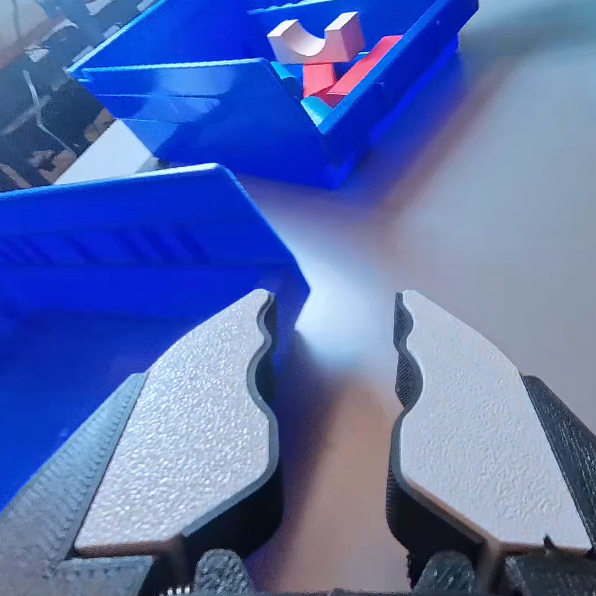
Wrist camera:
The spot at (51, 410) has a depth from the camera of 30.3 centimetres.
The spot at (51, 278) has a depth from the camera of 33.4 centimetres.
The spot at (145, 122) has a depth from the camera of 43.0 centimetres.
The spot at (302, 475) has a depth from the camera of 20.0 centimetres.
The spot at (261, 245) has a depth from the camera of 21.6 centimetres.
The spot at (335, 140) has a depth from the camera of 30.3 centimetres.
